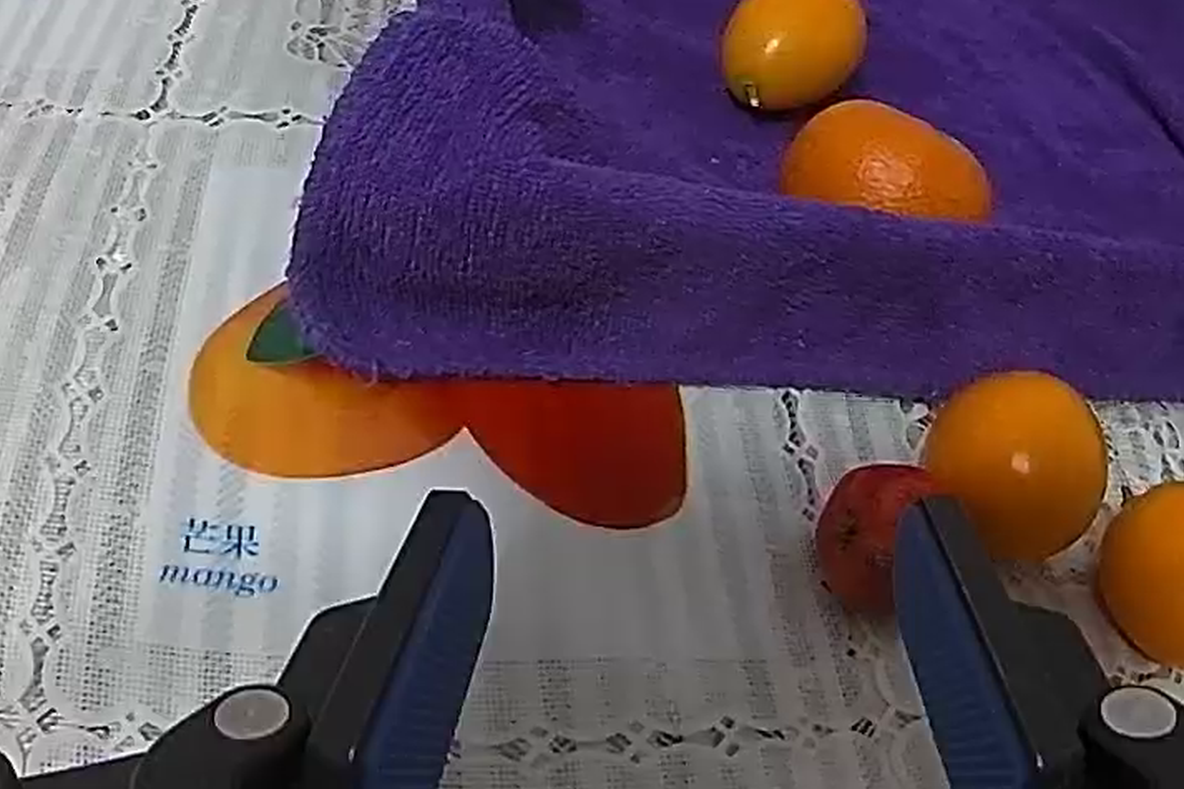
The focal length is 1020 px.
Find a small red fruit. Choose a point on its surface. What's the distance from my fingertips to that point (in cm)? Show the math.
Where the fingertips would meet: pixel (690, 524), depth ≈ 13.1 cm
Small red fruit: pixel (864, 530), depth ≈ 15.2 cm
Forward = object depth - fingertip depth = 15.2 - 13.1 = 2.1 cm
Right of the fingertips ≈ 2.7 cm
Down from the fingertips ≈ 0.7 cm
Distance = √(forward² + right² + down²) = √(2.1² + 2.7² + 0.7²) = 3.5 cm
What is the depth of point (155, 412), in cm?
13.9
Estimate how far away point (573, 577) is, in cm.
14.6
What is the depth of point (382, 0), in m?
0.233
